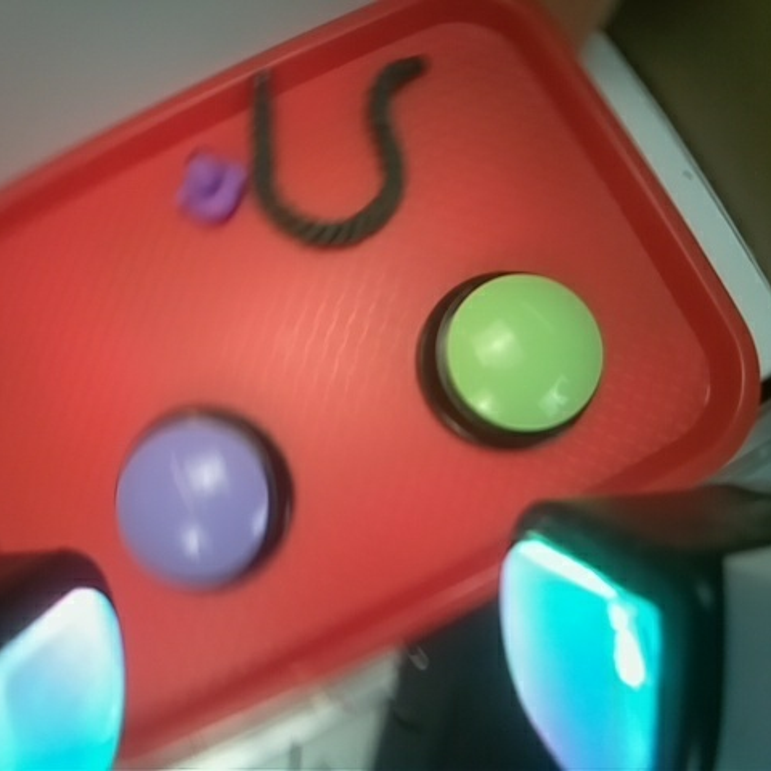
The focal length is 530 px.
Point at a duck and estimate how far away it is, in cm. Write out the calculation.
Position in the image: (212, 188)
Edges: (199, 221), (223, 159)
Span in the image = √((223 - 199)² + (221 - 159)²) = 66 px
True span ≈ 3.5 cm
Depth = focal length · true span / span in the image = 530 · 3.5 / 66 = 28.1 cm
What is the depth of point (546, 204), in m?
0.28
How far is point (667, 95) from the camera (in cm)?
28.4
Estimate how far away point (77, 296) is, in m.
0.29
